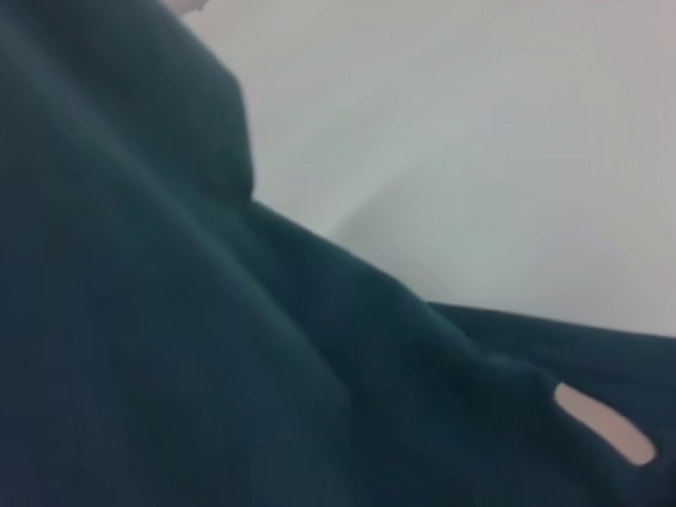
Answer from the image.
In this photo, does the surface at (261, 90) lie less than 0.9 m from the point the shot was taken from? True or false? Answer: true
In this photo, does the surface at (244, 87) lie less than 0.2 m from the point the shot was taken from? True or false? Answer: false
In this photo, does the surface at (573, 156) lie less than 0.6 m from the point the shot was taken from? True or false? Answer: true
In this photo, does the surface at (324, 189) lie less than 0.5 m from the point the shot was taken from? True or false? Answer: true
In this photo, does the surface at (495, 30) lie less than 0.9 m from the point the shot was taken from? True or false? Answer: true
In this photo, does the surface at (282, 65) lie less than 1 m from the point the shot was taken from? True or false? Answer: true
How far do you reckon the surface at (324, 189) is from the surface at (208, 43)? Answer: 0.31 m
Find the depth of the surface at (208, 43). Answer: 0.63 m
